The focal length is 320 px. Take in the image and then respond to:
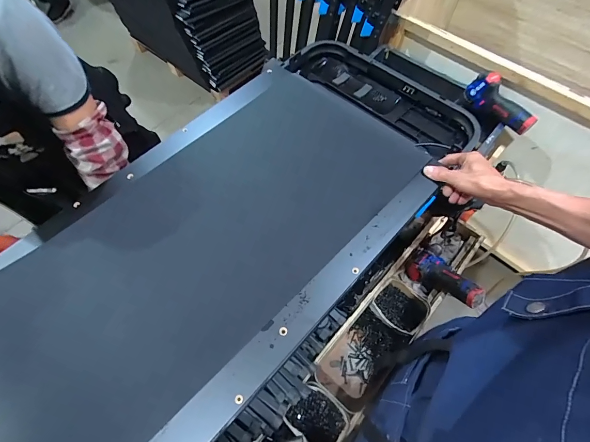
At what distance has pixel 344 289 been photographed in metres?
0.525

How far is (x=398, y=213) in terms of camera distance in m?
0.580

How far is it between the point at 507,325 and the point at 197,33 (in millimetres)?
1748

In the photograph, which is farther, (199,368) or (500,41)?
(500,41)

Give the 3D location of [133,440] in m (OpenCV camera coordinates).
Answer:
(-0.278, 0.376, 0.552)

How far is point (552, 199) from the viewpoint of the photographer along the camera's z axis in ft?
1.545

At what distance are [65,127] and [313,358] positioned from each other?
28.20 inches

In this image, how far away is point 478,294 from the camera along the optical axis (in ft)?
2.496

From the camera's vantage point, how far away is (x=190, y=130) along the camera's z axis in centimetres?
69.6

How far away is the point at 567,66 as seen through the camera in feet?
4.488

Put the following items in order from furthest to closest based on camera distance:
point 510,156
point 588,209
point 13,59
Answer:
point 510,156 > point 13,59 > point 588,209

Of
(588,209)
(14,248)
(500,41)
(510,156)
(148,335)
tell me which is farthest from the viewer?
(500,41)

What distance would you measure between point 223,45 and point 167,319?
1.544 metres

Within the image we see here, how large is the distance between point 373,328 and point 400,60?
866 millimetres

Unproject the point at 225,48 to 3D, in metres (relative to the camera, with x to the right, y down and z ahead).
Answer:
(-0.376, -0.935, 1.742)

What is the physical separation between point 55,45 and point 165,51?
5.219ft

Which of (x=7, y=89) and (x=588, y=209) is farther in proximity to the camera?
(x=7, y=89)

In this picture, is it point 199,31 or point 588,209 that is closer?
point 588,209

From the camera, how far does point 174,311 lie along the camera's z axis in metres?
0.719

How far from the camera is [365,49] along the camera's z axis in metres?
1.132

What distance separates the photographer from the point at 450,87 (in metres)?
1.009

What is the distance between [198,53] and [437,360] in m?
1.759

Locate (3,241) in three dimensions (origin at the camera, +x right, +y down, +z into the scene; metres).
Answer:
(-0.655, 0.046, 0.723)
